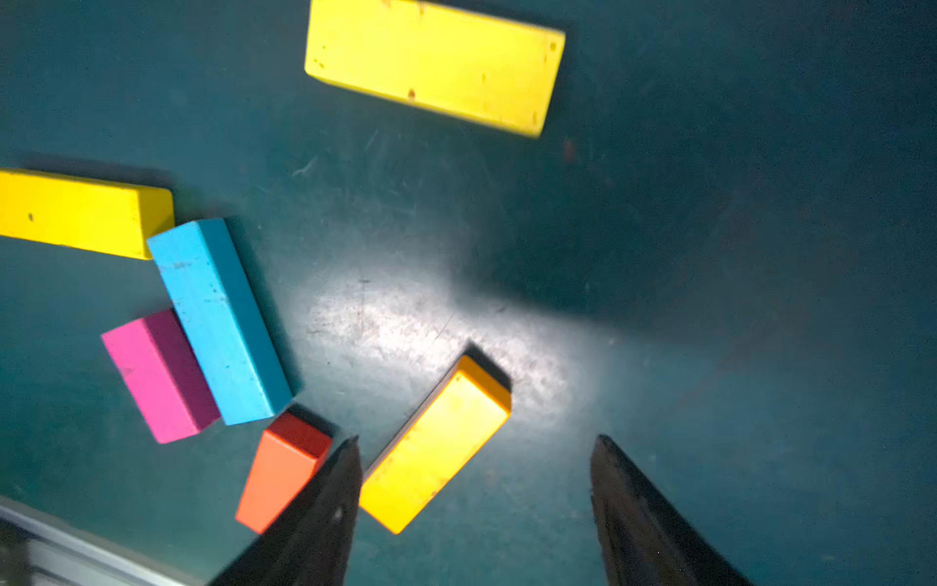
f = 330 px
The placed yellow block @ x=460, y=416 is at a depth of 14.0 centimetres.
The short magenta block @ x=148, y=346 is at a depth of 15.8 centimetres.
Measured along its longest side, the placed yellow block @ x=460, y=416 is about 8.8 centimetres.
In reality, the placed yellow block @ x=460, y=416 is 3.0 centimetres wide.
